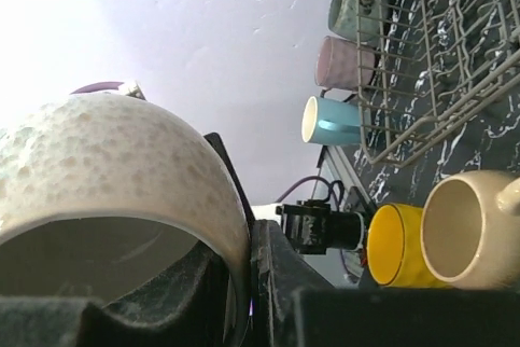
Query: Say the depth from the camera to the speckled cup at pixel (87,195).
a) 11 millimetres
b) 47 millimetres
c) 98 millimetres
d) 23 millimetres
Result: c) 98 millimetres
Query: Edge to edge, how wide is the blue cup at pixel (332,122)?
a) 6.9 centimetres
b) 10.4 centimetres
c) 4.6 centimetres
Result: b) 10.4 centimetres
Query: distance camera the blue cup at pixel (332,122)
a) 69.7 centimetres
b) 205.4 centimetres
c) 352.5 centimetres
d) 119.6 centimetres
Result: a) 69.7 centimetres
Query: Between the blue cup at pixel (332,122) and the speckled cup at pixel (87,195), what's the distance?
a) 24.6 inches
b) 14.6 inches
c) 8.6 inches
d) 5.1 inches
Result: a) 24.6 inches
